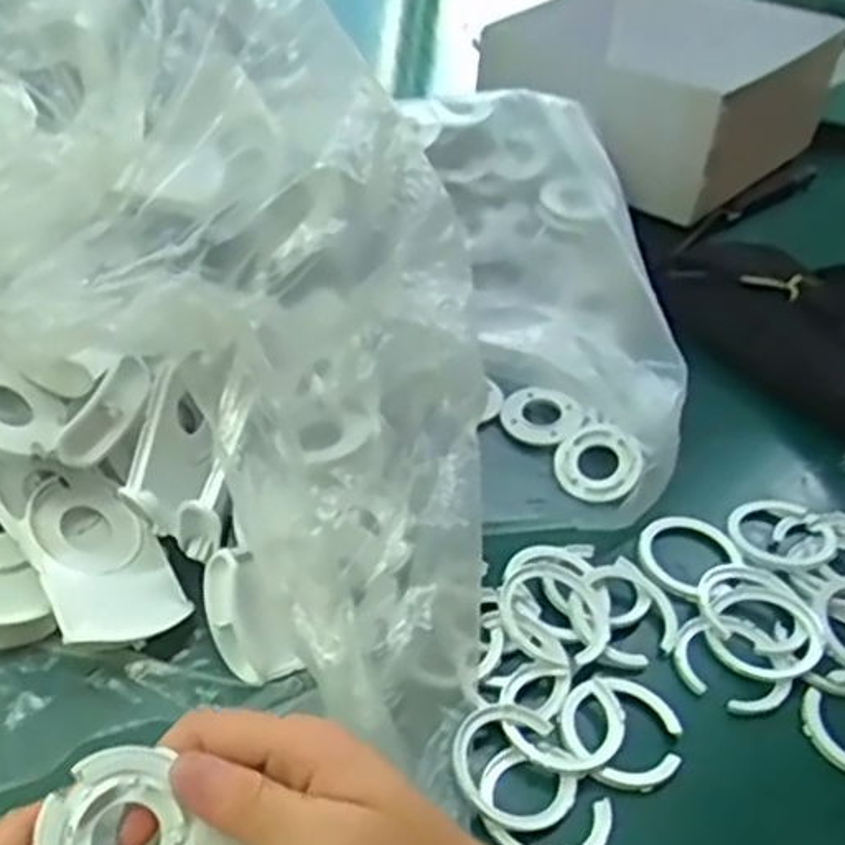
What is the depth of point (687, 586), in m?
0.485
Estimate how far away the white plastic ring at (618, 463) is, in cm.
52.0
